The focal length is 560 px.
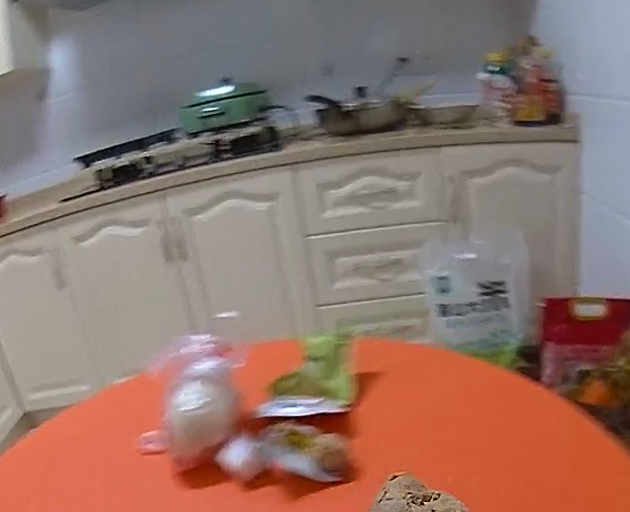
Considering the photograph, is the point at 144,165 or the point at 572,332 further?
the point at 144,165

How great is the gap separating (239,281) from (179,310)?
0.765ft

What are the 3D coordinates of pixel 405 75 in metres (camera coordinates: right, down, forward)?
(0.293, -0.654, 1.975)

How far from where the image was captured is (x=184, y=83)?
6.807 feet

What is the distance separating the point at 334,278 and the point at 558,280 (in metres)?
0.69

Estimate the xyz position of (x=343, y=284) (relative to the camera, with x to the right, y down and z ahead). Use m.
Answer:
(0.088, 0.087, 1.747)

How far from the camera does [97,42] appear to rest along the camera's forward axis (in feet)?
6.79

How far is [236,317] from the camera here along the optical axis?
1814 mm

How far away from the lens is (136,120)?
2.13 meters

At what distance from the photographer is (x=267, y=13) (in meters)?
1.97

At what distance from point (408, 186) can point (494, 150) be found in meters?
0.27

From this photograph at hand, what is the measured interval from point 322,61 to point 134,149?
0.71m

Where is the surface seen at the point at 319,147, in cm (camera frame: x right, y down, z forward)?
(0.6, -31.2, 163.9)

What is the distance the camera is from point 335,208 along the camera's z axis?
1.68 metres

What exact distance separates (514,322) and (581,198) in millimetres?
439

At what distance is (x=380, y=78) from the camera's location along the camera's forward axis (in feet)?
6.53

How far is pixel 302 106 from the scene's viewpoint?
2046mm

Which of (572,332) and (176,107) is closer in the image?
(572,332)

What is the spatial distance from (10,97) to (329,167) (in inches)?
59.89

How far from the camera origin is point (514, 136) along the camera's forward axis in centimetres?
158.2
